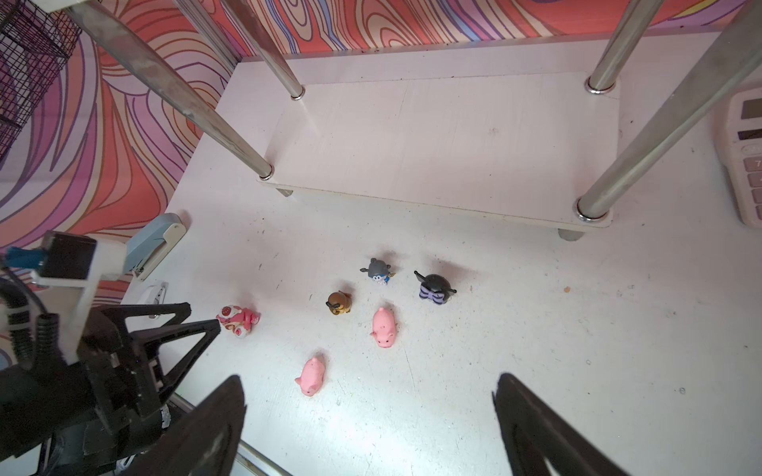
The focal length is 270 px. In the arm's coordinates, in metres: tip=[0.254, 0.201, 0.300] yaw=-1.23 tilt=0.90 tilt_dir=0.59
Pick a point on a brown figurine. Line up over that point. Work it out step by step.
Brown figurine: pixel (339, 300)
Where the gripper would land: (434, 366)
Gap right in the picture: about -0.124 m
Gap up in the picture: about 0.082 m
Picture right, in the arm's axes = (cos(yaw), sin(yaw)) = (cos(-1.23), sin(-1.23)) = (0.334, -0.942)
Picture up, in the arm's axes = (-sin(yaw), cos(yaw)) = (0.942, 0.334)
Move = gap right * picture right + gap up * picture up = -0.124 * (0.334, -0.942) + 0.082 * (0.942, 0.334) = (0.036, 0.144) m
Target = tip + move = (0.254, 0.201) + (0.036, 0.144) = (0.290, 0.345) m
Length of the move = sqrt(0.036^2 + 0.144^2) = 0.148 m
Lined up to begin with (within 0.02 m)? 0.148 >= 0.02, so no
